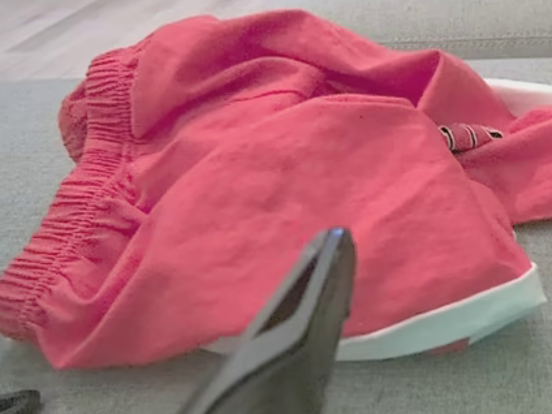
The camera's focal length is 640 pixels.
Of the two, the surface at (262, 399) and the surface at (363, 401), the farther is the surface at (363, 401).
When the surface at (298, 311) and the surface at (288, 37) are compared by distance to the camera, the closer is the surface at (298, 311).
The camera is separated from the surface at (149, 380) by 24 cm.
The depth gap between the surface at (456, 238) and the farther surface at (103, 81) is 10 cm.
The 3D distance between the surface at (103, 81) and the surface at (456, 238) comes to 17 cm.
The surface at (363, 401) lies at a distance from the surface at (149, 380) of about 7 cm.
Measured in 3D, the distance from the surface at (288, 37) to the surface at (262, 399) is 21 cm.
